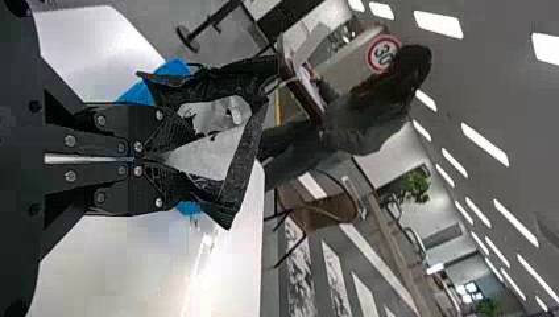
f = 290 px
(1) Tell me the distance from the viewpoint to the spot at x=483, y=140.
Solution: 491 centimeters
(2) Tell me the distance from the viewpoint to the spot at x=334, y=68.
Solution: 692 centimeters
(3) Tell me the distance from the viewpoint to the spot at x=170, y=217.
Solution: 47 centimeters
